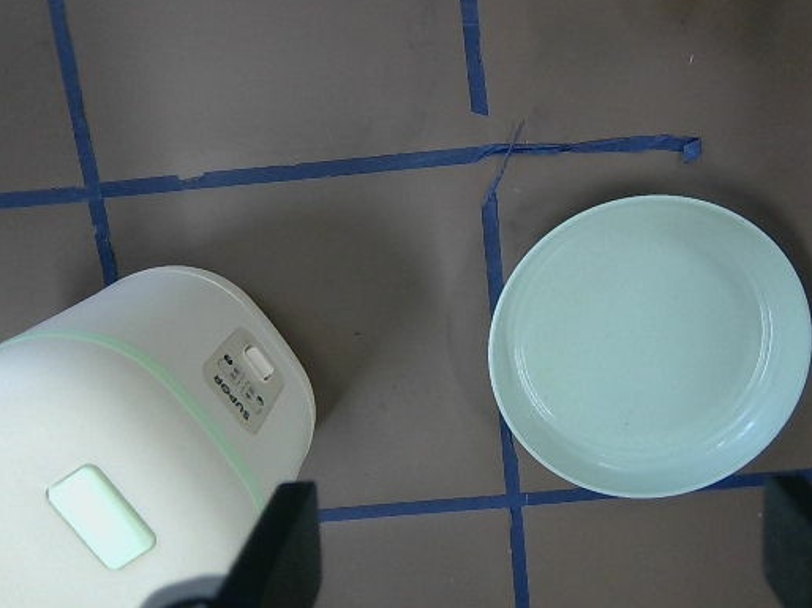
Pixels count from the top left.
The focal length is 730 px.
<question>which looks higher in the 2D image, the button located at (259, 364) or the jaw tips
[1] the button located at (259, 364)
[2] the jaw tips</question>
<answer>1</answer>
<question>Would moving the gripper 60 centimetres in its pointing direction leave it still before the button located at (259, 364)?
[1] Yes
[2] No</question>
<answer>2</answer>
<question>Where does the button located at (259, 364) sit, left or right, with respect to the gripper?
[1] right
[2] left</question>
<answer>2</answer>
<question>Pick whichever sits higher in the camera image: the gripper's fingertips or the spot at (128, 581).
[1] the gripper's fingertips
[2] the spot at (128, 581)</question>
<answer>1</answer>
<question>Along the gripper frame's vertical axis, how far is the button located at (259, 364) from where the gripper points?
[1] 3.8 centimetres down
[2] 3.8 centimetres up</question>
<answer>1</answer>
